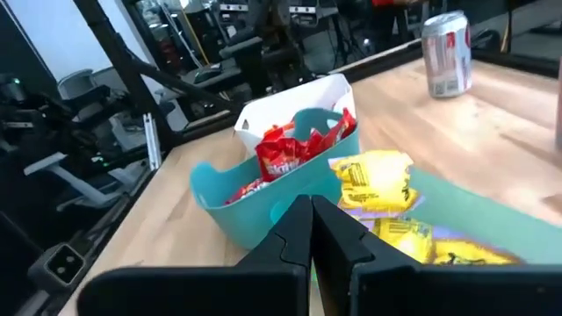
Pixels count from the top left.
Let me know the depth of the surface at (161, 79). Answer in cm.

Maybe 68.4 cm.

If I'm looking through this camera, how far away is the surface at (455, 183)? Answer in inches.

I'd estimate 12.2 in.

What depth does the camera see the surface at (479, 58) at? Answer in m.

0.564 m, roughly.

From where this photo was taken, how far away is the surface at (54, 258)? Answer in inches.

About 14.3 in.

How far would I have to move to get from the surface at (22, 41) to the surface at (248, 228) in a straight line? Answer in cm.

roughly 256.3 cm

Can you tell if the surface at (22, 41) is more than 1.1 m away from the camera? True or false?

True

